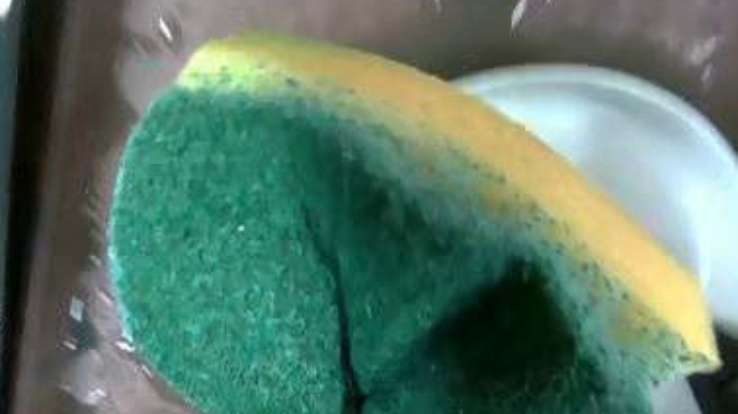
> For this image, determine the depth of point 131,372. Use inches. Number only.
8.4
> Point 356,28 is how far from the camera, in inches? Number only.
7.5
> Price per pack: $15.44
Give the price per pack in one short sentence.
The price per pack is $15.44.
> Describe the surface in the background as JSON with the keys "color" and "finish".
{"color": "brownish grey", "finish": "shiny, with bright reflections"}
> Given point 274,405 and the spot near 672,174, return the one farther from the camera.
spot near 672,174
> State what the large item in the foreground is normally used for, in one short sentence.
It is normally used for scrubbing and washing dishes.
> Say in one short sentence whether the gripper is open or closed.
The gripper's fingers can't be clearly seen in this photo, so it isn't possible to tell.
